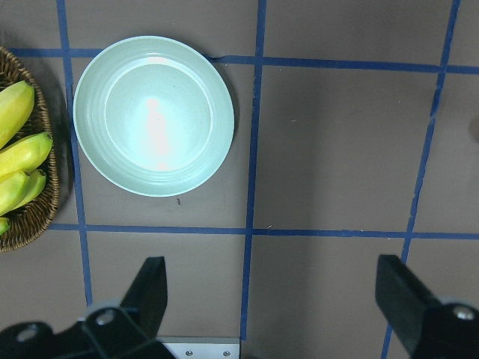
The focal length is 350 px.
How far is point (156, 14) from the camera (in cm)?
41.8
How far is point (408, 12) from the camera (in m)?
0.427
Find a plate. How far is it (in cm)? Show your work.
Position in the image: (153, 117)
Edges: (73, 116), (233, 116)
Apparent size = 233 - 73 = 160 px
Physical size ~ 19.5 cm
Depth = focal length * physical size / apparent size = 350 * 19.5 / 160 = 42.7 cm
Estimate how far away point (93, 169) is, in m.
0.471
